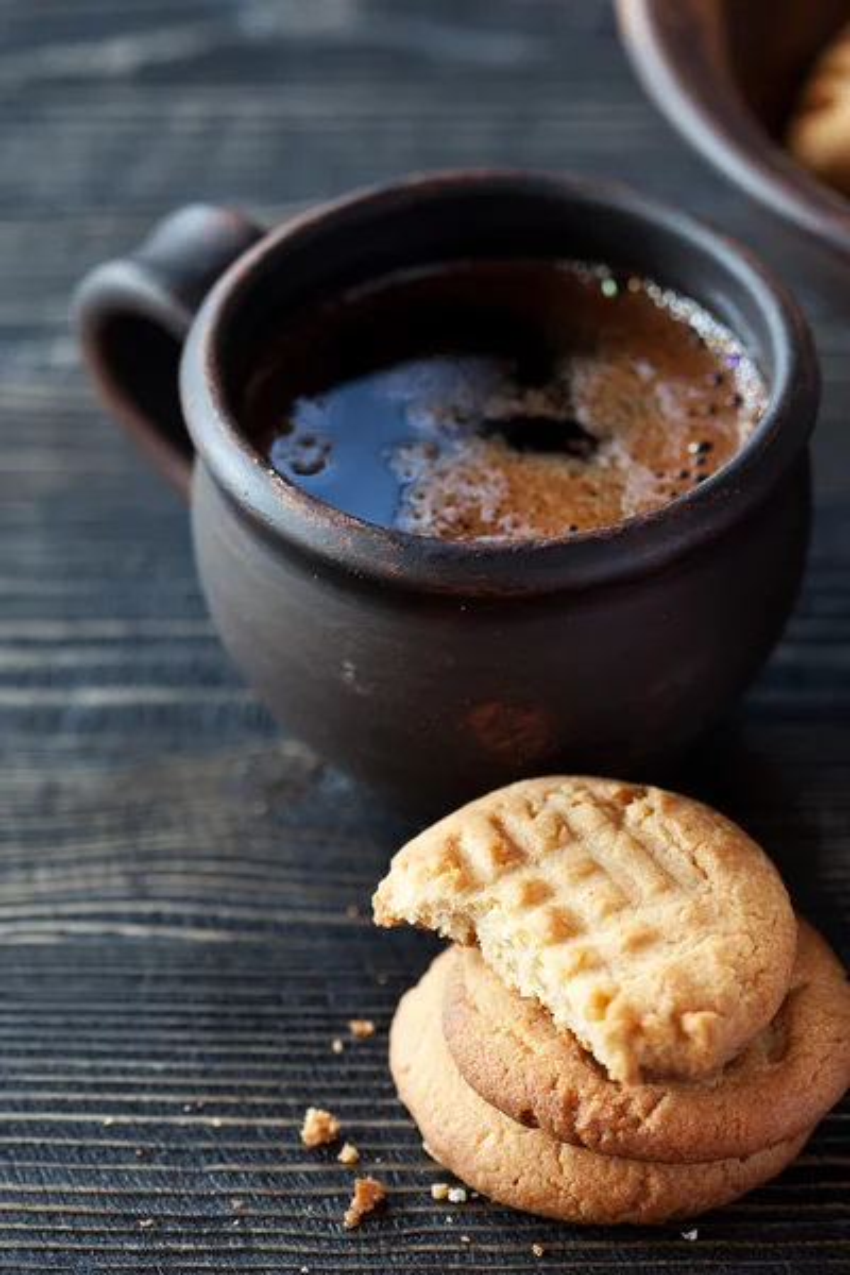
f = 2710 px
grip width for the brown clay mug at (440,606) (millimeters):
111
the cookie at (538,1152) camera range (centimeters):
37.4
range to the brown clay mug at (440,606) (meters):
0.374
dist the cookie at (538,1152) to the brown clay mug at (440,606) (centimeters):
7.6
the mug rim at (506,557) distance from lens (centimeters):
36.6
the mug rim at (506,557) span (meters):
0.087
